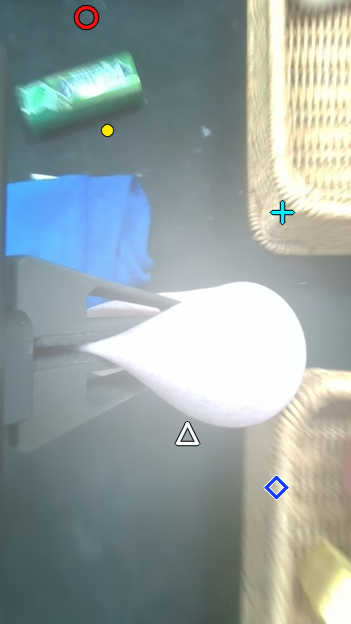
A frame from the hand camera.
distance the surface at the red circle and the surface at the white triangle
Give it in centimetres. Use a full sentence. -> distance from the surface at the red circle to the surface at the white triangle is roughly 31.6 centimeters
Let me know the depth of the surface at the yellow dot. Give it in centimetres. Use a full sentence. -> The camera's distance to the surface at the yellow dot comes out to 23.0 centimeters.
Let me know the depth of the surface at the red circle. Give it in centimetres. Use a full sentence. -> The surface at the red circle lies at roughly 24.1 centimeters from the camera.
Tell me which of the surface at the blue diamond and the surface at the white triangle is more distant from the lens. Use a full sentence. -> For the surface at the blue diamond versus the surface at the white triangle, the deeper object is the surface at the white triangle.
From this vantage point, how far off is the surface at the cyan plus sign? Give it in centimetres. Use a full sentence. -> The distance between the lens and the surface at the cyan plus sign is 17.5 centimeters.
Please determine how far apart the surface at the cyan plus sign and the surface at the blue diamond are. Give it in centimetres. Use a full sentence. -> A string stretched from the surface at the cyan plus sign to the surface at the blue diamond would measure 13.7 centimeters.
